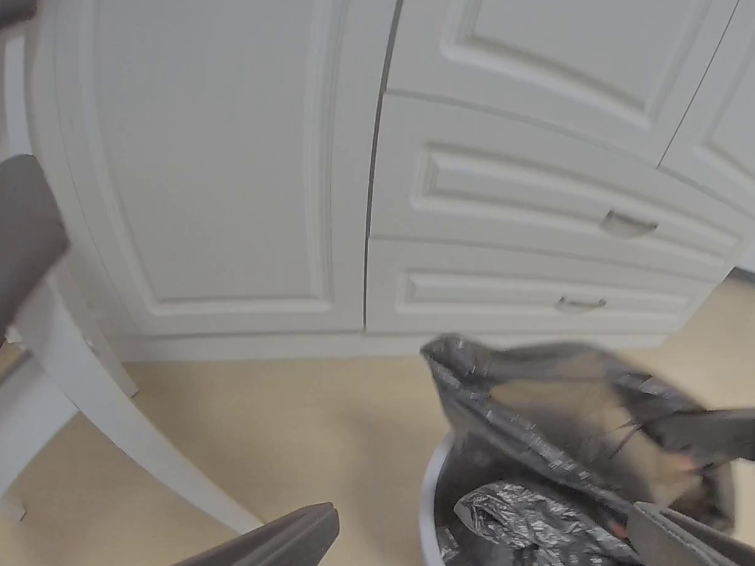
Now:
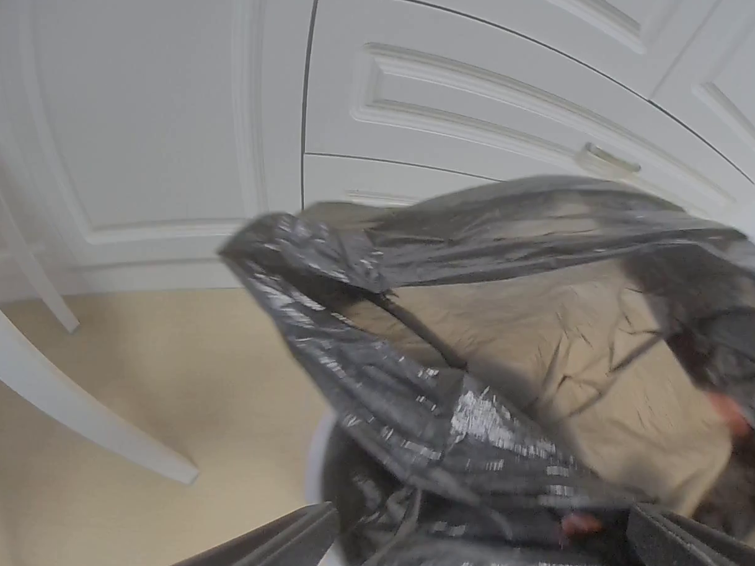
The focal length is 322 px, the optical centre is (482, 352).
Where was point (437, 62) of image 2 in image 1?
[483, 155]
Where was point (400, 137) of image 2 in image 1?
[452, 220]
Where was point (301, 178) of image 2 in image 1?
[365, 259]
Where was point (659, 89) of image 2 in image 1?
[665, 155]
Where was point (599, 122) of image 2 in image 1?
[618, 191]
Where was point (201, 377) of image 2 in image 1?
[267, 442]
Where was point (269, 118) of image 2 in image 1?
[338, 206]
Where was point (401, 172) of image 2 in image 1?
[453, 250]
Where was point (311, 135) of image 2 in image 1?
[375, 221]
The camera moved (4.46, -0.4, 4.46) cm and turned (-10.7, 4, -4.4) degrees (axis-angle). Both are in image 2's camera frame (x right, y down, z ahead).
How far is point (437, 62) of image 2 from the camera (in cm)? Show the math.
Match in image 1: (483, 155)
Lens distortion: too large to triangulate
Estimated depth ≈ 25.6 cm
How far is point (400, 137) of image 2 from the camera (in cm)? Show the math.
Match in image 1: (452, 220)
Lens distortion: too large to triangulate
Estimated depth ≈ 32.5 cm
